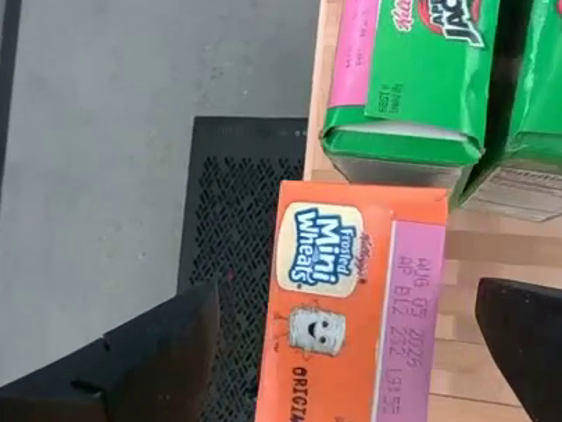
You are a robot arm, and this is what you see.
What is the distance between the camera and the orange box seen at 351,338, in cm? Leave out the unit.
Answer: 10.6
ok so point 482,57 and point 85,296, which one is further away from the camera in this shot
Answer: point 85,296
How far off is point 85,296 from the orange box seen at 351,338, in cm? Leave out the unit.
Answer: 150.6
For this image, is point 415,18 less than 5 centimetres away from the camera? Answer yes or no.
Answer: No
Distance of point 265,306 from the lens, in cm? Leave out the unit.
Answer: 68.7
Checking: how far is point 444,81 from my camera right now, in cm? Leave out the unit.
Answer: 10.4
What distance separates point 132,32 from the camera, in cm? Leave out the unit.
Answer: 151.5
